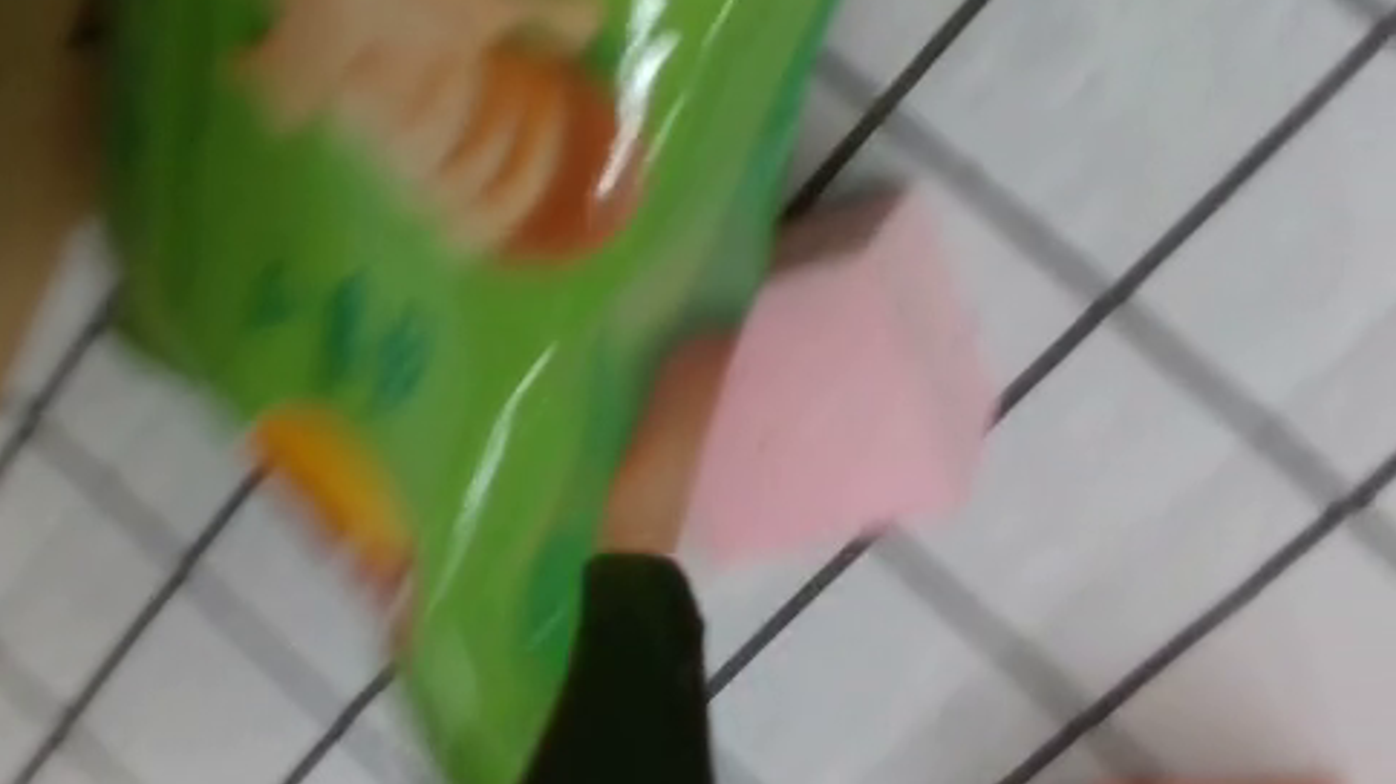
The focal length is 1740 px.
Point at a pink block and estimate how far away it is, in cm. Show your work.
Pixel: (858, 396)
Opposite edges: (779, 248), (860, 534)
Size in the image = √((860 - 779)² + (534 - 248)²) = 297 px
Actual size ≈ 3.7 cm
Depth = focal length × actual size / size in the image = 1740 × 3.7 / 297 = 21.7 cm
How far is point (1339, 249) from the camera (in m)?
0.218
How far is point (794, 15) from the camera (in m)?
0.176
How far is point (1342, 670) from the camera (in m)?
0.230
